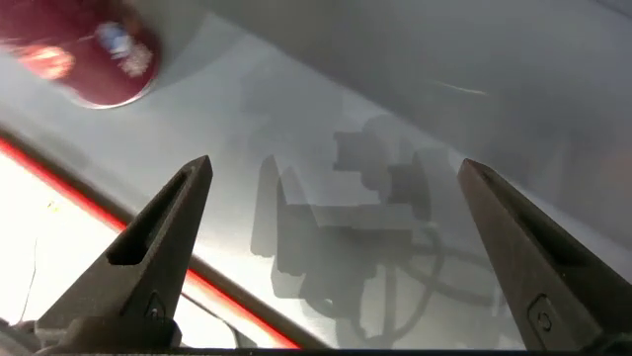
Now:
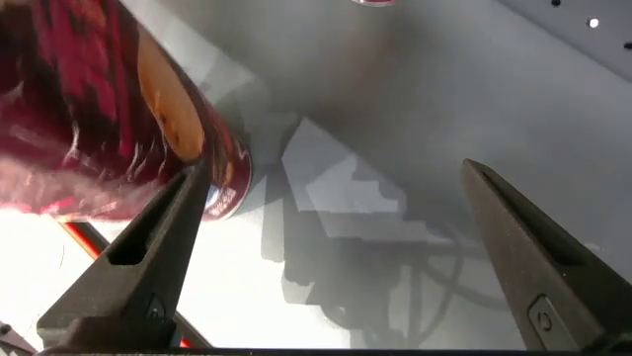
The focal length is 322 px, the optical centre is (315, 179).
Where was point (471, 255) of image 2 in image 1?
[377, 118]
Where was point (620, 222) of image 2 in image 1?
[504, 75]
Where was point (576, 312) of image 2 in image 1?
on the gripper
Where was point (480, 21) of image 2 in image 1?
out of view
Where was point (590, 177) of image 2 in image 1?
[477, 42]
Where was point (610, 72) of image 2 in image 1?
out of view
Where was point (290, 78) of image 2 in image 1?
out of view
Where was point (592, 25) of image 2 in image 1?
out of view
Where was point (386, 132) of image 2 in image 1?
[293, 23]
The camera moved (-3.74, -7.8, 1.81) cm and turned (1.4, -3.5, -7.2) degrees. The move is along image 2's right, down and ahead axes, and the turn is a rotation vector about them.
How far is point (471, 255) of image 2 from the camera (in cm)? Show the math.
Match in image 1: (377, 118)
Lens distortion: small
Without the rotation = (377, 118) rotated by (-1.4, 3.5, 7.2) degrees = (404, 135)
Parallax in y = 135 - 255 = -120 px
Pixels from centre = 135 - 179 = -44 px
Depth = (focal length · move down - pixels from centre · move ahead) / parallax = (322 · (-7.8) - (-44) · 1.81) / (-120) = (-2511.6 - (-79.64)) / (-120) = -2431.96 / (-120) = 20.3 cm
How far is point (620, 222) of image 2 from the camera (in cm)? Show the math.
Match in image 1: (504, 75)
Lens distortion: small
Without the rotation = (504, 75) rotated by (-1.4, 3.5, 7.2) degrees = (542, 106)
Parallax in y = 106 - 222 = -116 px
Pixels from centre = 106 - 179 = -73 px
Depth = (focal length · move down - pixels from centre · move ahead) / parallax = (322 · (-7.8) - (-73) · 1.81) / (-116) = (-2511.6 - (-132.13)) / (-116) = -2379.47 / (-116) = 20.5 cm
